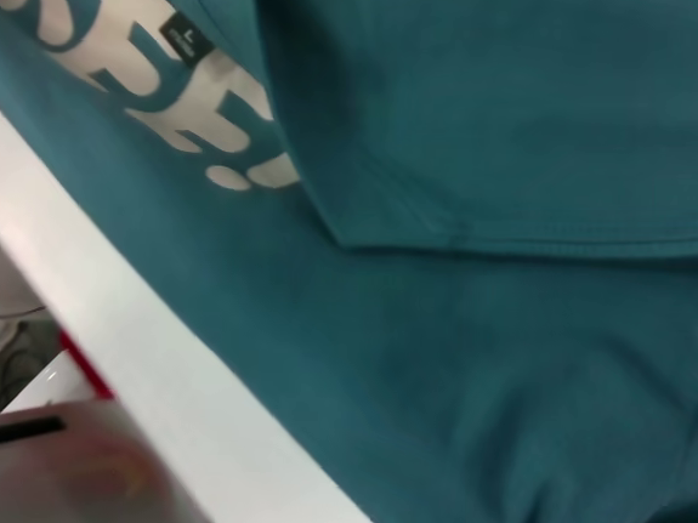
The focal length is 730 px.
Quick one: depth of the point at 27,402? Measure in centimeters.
82.4 centimeters
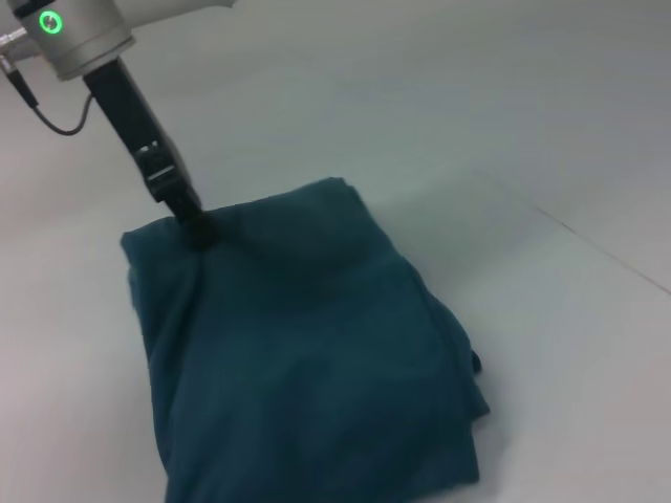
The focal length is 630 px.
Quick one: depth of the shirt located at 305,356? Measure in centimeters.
42.6 centimeters
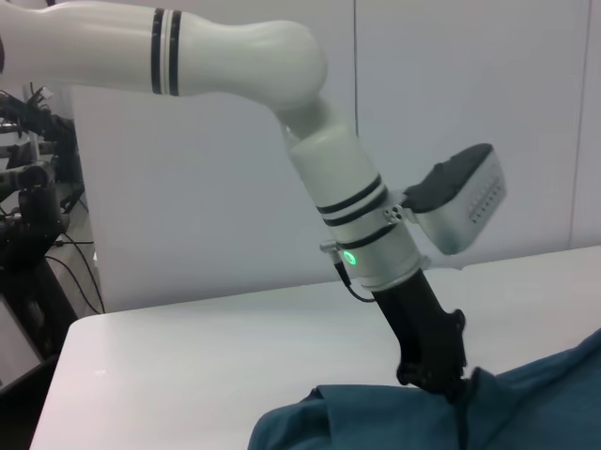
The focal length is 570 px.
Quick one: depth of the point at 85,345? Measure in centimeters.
71.2 centimeters
